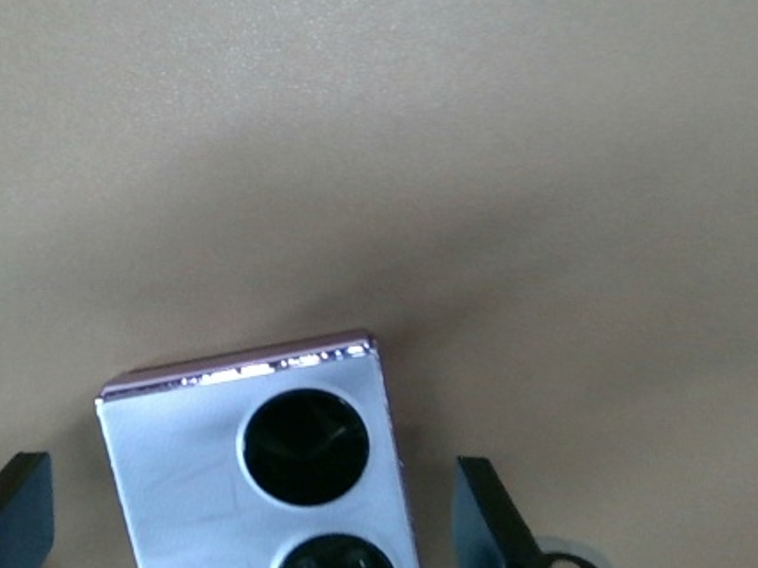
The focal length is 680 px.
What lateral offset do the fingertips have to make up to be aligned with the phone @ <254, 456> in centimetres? Looks like 0.1 centimeters left.
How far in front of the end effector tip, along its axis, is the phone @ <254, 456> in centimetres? Approximately 1.2 centimeters.
